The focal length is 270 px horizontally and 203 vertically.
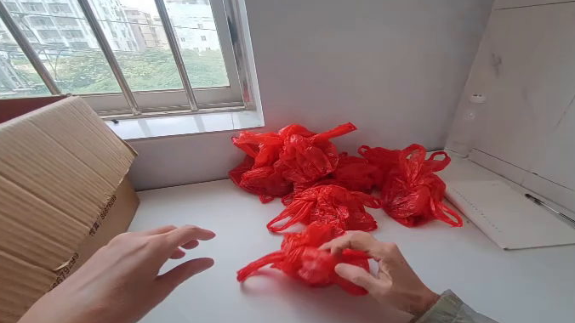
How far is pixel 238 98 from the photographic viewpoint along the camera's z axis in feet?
2.495

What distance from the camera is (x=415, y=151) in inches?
19.98

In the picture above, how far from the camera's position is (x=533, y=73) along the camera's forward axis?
0.468 metres

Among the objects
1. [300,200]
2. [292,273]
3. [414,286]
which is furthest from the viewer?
[300,200]

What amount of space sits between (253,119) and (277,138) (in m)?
0.166

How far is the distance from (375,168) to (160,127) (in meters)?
0.550

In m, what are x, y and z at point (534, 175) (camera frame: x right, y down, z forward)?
(0.542, 0.042, 0.533)

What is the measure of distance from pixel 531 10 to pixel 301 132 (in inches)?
20.87

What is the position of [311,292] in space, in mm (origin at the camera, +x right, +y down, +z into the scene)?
(33, 234, 370)

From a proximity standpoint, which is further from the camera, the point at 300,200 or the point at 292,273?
the point at 300,200

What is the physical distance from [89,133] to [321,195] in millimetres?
372

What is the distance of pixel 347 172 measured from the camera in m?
0.528

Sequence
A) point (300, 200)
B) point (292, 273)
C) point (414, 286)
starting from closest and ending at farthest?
point (414, 286)
point (292, 273)
point (300, 200)

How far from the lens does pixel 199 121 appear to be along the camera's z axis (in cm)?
72.3

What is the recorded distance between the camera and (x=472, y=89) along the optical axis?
0.588 metres

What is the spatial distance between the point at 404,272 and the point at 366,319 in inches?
4.47

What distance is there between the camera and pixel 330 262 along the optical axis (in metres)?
0.299

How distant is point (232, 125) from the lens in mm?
709

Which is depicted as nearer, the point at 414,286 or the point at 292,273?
the point at 414,286

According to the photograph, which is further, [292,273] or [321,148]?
[321,148]

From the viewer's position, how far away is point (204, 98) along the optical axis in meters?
0.777

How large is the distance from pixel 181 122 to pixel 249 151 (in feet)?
0.860

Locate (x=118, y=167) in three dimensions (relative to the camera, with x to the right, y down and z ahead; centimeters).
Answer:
(-25.6, 1.0, 44.4)
